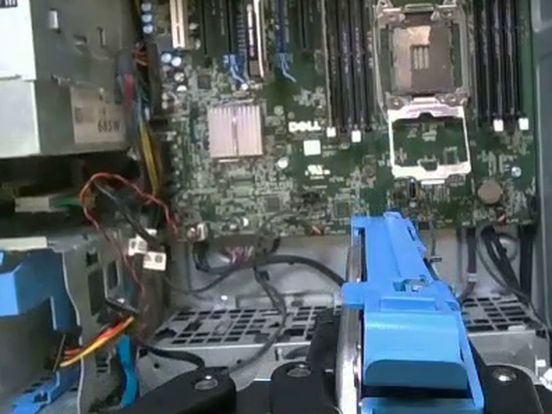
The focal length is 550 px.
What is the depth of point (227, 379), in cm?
10.0
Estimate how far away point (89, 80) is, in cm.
38.1
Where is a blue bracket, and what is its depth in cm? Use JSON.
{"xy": [417, 350], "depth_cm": 9.4}
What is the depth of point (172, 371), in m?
0.393
